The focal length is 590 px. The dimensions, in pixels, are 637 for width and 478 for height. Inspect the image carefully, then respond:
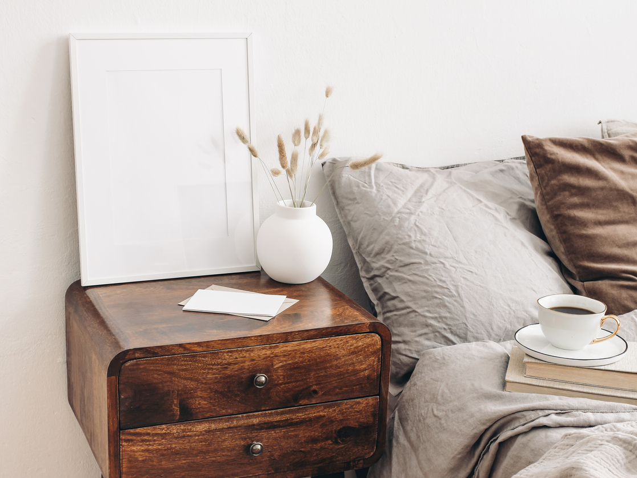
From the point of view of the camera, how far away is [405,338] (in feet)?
3.80

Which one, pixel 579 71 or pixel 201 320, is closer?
pixel 201 320

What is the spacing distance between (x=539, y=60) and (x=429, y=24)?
34 centimetres

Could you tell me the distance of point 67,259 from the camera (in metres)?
1.22

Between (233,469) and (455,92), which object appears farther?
(455,92)

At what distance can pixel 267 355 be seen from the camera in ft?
3.13

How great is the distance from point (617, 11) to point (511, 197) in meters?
0.65

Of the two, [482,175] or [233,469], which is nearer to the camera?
[233,469]

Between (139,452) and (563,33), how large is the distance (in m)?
1.40

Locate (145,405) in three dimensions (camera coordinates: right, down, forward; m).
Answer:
(-0.26, 0.25, 0.90)

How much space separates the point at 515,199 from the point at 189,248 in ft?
2.47

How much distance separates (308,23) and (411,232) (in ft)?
1.67

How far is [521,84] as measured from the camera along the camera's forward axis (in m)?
1.52

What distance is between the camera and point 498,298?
1.16 metres

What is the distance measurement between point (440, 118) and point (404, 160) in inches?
5.4

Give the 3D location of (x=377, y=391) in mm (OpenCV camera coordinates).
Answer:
(105, 273, 1055)

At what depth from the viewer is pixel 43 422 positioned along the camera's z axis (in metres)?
1.25

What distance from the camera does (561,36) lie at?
1533 millimetres

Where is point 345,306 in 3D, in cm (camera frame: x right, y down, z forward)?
(5, 12, 109)

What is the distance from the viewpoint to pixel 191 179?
1227 mm

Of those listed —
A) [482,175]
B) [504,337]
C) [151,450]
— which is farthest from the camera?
[482,175]

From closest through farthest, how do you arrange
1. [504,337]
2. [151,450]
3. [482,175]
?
1. [151,450]
2. [504,337]
3. [482,175]

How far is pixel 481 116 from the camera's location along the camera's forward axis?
1.50 metres
